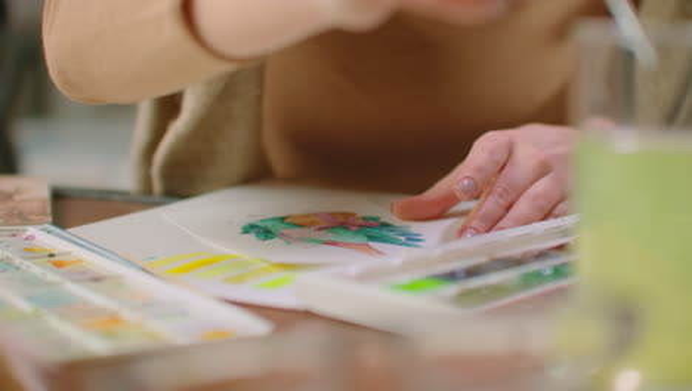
Operator: Range to the plastic paint palette located at 445,280? In m, please. Number only.
Robot: 0.807
